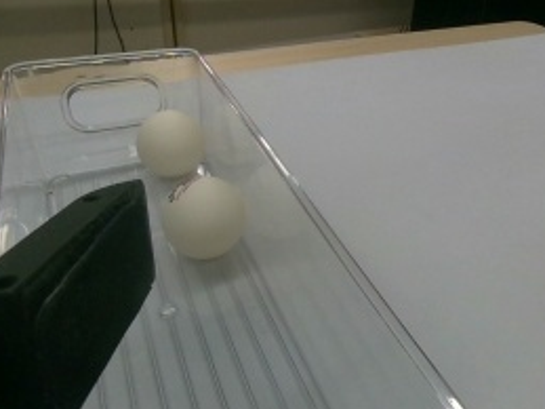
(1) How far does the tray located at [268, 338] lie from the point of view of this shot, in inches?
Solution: ~7.8in.
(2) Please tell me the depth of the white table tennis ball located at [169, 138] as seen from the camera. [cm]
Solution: ~26.8cm.
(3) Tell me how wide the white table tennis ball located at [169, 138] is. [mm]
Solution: ~38mm.
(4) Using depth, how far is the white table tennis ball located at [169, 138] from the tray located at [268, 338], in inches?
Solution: ~5.2in.
